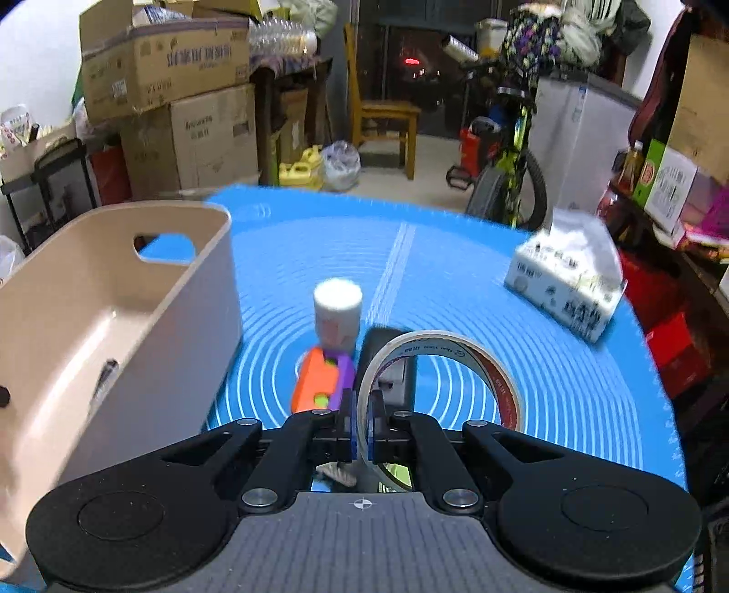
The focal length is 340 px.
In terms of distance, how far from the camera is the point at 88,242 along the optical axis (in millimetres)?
260

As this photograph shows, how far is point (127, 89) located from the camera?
1.720ft

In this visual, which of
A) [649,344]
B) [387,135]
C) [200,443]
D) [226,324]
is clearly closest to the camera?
[200,443]

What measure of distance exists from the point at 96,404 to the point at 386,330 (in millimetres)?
230

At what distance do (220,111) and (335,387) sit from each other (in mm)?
970

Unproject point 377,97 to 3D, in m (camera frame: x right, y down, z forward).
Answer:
(0.133, -1.968, 2.544)

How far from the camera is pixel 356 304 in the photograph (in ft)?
0.849

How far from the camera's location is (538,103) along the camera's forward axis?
1300 mm

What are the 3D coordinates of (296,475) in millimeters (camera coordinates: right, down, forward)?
(-14, 33, 67)

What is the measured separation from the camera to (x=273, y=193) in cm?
55.3

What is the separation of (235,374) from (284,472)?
230 mm

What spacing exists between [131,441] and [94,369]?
19.5cm

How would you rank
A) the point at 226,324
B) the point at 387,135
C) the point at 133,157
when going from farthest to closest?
1. the point at 387,135
2. the point at 133,157
3. the point at 226,324

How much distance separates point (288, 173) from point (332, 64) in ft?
2.952

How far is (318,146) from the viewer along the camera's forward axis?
162.3 centimetres

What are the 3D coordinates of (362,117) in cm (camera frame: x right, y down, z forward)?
(0.3, -115.5, 169.6)

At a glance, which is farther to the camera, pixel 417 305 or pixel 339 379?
pixel 417 305

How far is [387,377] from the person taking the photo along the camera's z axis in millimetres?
258

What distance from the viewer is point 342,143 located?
1.668 m

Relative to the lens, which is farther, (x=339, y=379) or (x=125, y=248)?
(x=125, y=248)

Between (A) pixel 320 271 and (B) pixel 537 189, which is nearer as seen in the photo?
(A) pixel 320 271

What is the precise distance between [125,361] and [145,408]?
0.034 metres

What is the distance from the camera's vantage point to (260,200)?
0.531 m
